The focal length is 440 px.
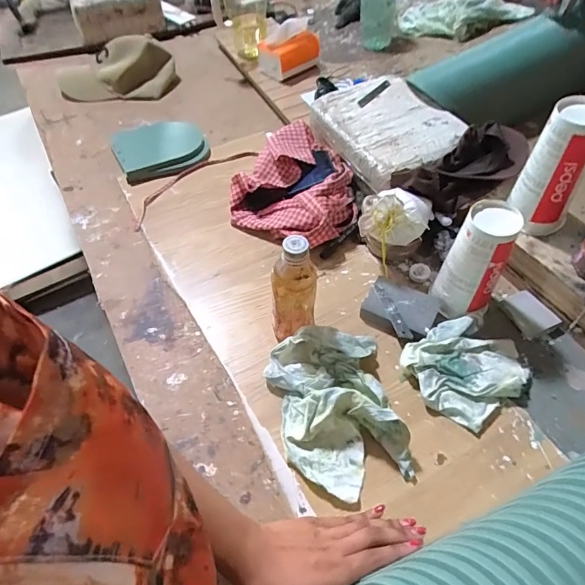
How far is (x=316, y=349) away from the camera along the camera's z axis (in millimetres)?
585

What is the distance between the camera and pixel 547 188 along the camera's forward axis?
57.3 cm

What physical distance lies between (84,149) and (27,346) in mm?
887

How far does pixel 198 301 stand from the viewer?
2.185 ft

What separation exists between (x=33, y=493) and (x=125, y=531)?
0.161 feet

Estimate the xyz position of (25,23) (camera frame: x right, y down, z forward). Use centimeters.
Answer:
(-77.3, -77.9, 127.0)

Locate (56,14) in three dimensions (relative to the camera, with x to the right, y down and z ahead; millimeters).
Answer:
(-713, -839, 1324)

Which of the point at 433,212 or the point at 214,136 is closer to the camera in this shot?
the point at 433,212

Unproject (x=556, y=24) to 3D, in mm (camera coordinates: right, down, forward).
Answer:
(509, -516, 844)

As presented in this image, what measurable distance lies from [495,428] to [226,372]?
34.6 centimetres

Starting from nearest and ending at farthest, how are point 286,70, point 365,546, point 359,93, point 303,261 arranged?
point 365,546
point 303,261
point 359,93
point 286,70

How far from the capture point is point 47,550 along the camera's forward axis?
0.522 ft

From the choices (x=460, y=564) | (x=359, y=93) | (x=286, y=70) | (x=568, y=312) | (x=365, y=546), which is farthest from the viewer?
(x=286, y=70)

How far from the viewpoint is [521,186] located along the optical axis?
61.2 cm

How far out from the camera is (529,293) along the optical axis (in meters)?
0.648

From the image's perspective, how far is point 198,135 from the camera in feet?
3.057

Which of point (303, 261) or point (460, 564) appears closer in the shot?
point (460, 564)

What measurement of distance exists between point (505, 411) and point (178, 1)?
147.1cm

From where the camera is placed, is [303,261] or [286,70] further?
[286,70]

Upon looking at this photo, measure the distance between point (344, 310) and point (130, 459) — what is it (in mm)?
489

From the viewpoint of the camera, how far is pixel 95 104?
1086 mm

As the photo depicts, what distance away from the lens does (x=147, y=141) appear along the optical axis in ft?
2.918

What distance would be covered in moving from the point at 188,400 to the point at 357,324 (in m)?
0.256
